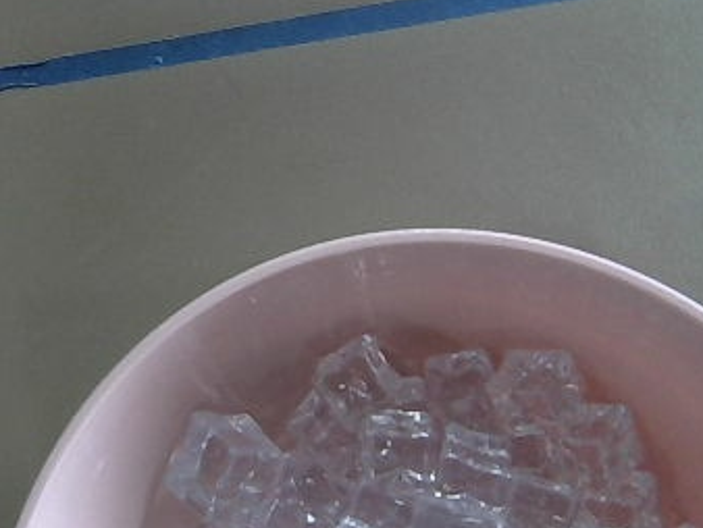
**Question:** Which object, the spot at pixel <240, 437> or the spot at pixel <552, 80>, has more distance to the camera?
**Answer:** The spot at pixel <552, 80>.

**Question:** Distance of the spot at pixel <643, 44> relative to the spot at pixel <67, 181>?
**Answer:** 204 mm.

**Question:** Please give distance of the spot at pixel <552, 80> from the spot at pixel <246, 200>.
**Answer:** 112 mm.

